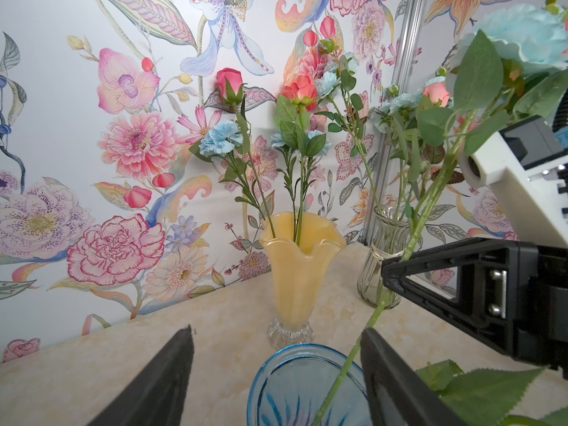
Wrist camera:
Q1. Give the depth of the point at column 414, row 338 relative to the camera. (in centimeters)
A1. 50.9cm.

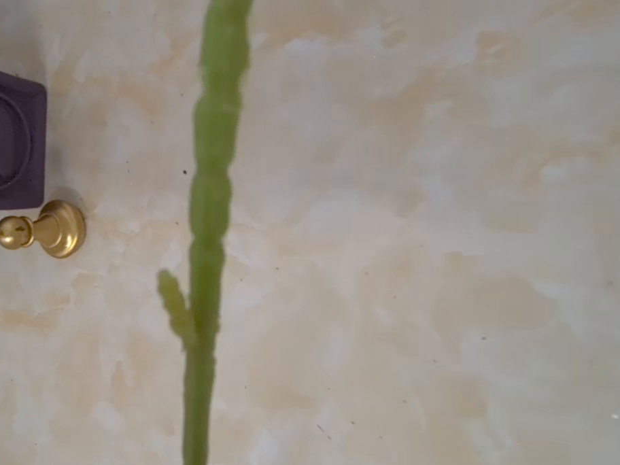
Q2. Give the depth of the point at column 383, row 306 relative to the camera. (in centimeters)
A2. 16.9cm.

